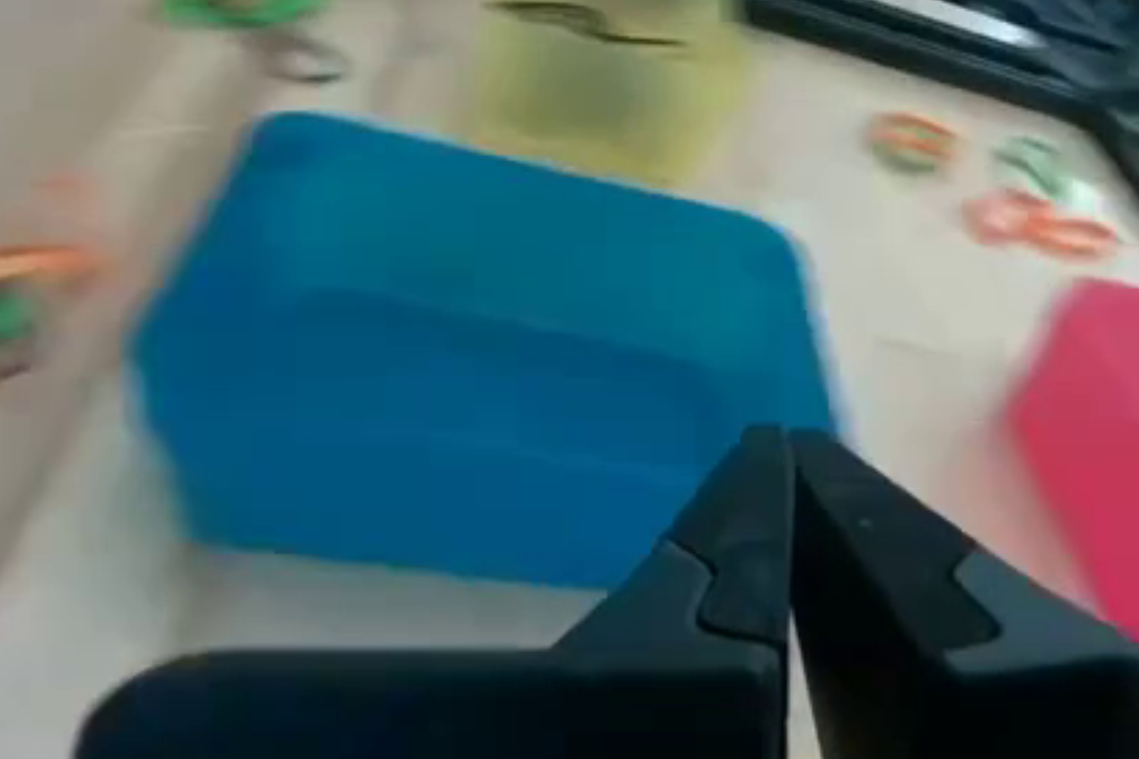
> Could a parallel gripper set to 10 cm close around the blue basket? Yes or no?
No
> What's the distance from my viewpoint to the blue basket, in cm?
33.1 cm
